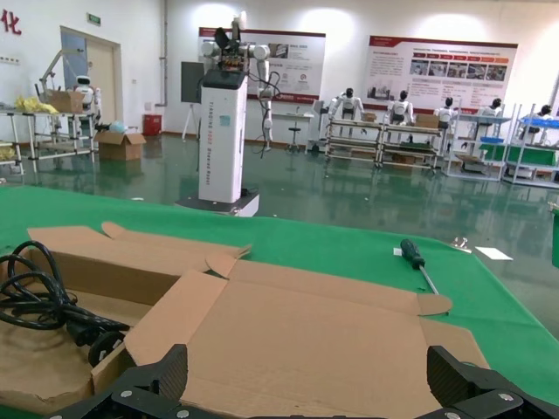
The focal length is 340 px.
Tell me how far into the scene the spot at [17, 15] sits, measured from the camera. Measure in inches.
Around 184.1 in.

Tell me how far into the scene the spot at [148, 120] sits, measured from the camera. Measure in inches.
Around 268.3 in.

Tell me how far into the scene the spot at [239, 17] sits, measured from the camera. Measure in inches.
Around 98.9 in.

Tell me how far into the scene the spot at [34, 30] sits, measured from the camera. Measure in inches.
Around 192.4 in.

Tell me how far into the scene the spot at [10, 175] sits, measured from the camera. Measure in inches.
Around 153.9 in.

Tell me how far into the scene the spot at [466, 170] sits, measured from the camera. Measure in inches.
Around 237.2 in.

